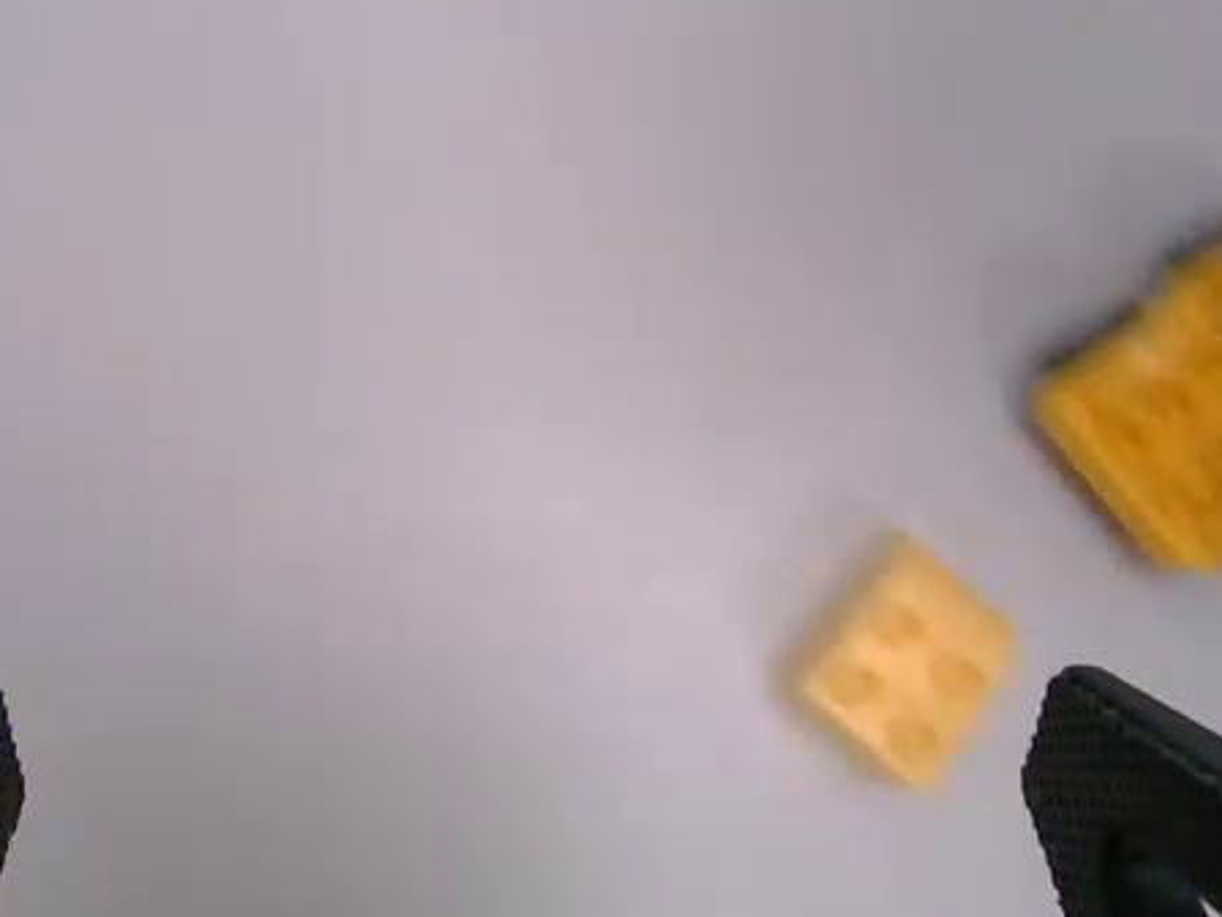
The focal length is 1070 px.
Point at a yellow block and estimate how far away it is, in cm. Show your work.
Position in the image: (913, 665)
Endpoints: (856, 745), (964, 588)
Size in pixels = √((964 − 856)² + (745 − 588)²) = 191 px
Physical size ≈ 4.1 cm
Distance from the camera = focal length × physical size ÷ size in pixels = 1070 × 4.1 ÷ 191 = 23.0 cm
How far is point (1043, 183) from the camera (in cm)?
28.1
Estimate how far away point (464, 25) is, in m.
0.277
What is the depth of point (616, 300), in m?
0.259
